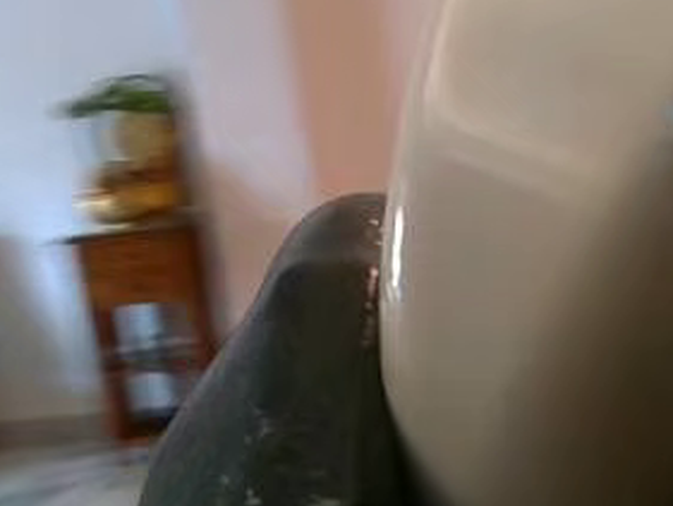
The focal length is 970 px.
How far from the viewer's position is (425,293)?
2.31 inches

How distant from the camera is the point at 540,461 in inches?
2.25

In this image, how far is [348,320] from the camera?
6.5 cm

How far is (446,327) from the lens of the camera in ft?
0.190

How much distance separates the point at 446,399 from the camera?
0.058 m

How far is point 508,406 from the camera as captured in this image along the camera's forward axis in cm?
5.7

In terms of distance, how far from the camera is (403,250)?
0.196ft

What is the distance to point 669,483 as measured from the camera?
0.059 metres
